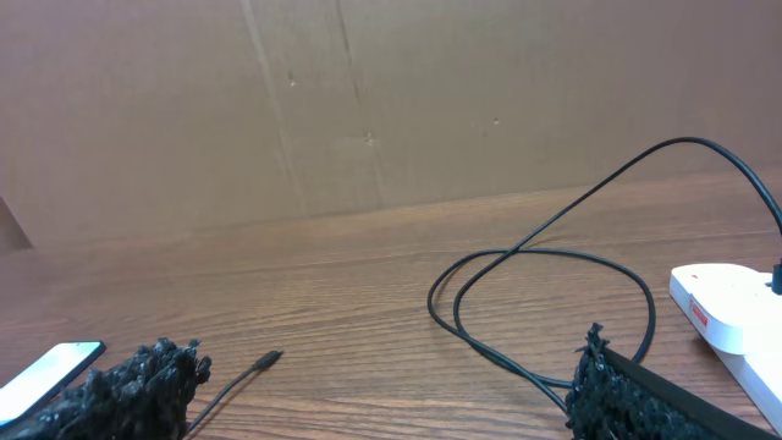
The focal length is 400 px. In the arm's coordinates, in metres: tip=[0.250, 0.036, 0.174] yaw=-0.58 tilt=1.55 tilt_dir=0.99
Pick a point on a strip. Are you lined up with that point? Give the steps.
Strip: pixel (727, 307)
Where the gripper would land if lowered vertically: below the image
Gap right in the image ≈ 0.201 m
Gap up in the image ≈ 0.139 m
Image right, in the arm's axes = (cos(yaw), sin(yaw)) = (cos(-0.58), sin(-0.58)) = (0.836, -0.548)
Image up, in the arm's axes = (-sin(yaw), cos(yaw)) = (0.548, 0.836)
Move = gap right × image right + gap up × image up = 0.201 × (0.836, -0.548) + 0.139 × (0.548, 0.836) = (0.244, 0.006) m
Goal = tip + move = (0.250, 0.036) + (0.244, 0.006) = (0.494, 0.042) m
Distance to move = √(0.244² + 0.006²) = 0.244 m
Lined up (within 0.02 m)? 0.244 ≥ 0.02, so no
